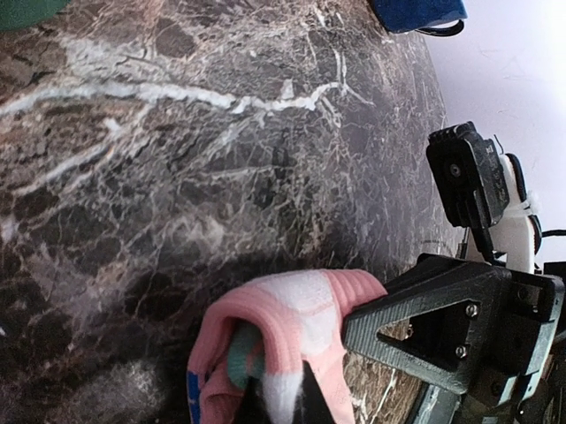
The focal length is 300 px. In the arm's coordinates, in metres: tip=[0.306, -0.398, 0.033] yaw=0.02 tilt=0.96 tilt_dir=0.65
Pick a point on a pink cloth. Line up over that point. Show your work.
Pink cloth: pixel (297, 308)
Spot straight below the gripper: (243, 359)
Offset right in the image ≈ 0.002 m
Offset up in the image ≈ 0.023 m
Image right, in the arm's axes = (cos(yaw), sin(yaw)) = (cos(0.02), sin(0.02)) = (1.000, 0.020)
Image up, in the arm's axes = (-sin(yaw), cos(yaw)) = (-0.020, 1.000)
Move = offset right · image right + offset up · image up = 0.002 · (1.000, 0.020) + 0.023 · (-0.020, 1.000) = (0.002, 0.023) m
New position = tip + move = (0.306, -0.398) + (0.002, 0.023) = (0.308, -0.375) m
Distance to move = √(0.002² + 0.023²) = 0.023 m
Lined up already (within 0.02 m)? 0.023 ≥ 0.02, so no
